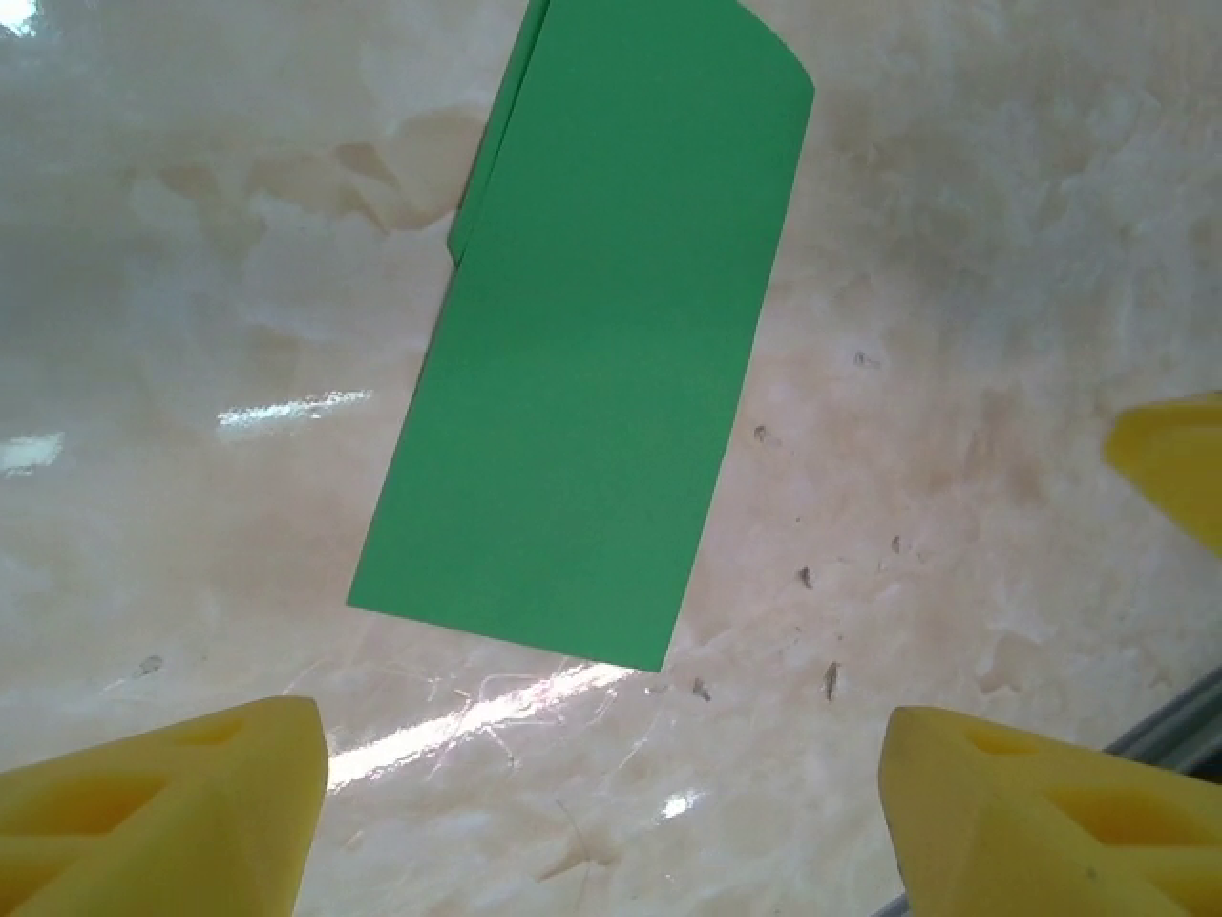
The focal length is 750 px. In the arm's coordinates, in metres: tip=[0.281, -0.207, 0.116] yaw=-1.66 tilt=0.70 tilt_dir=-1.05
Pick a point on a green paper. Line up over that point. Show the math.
Green paper: at (541, 514)
Going straight down, the gripper lands at: (355, 578)
Gap right in the image ≈ 0.050 m
Gap up in the image ≈ 0.013 m
Image right, in the arm's axes = (cos(yaw), sin(yaw)) = (cos(-1.66), sin(-1.66)) = (-0.089, -0.996)
Image up, in the arm's axes = (-sin(yaw), cos(yaw)) = (0.996, -0.089)
Move = gap right · image right + gap up · image up = 0.050 · (-0.089, -0.996) + 0.013 · (0.996, -0.089) = (0.008, -0.051) m
Goal = tip + move = (0.281, -0.207) + (0.008, -0.051) = (0.289, -0.258) m
Length of the move = √(0.008² + (-0.051)²) = 0.052 m
Lined up before the move (within 0.02 m)? 0.052 ≥ 0.02, so no
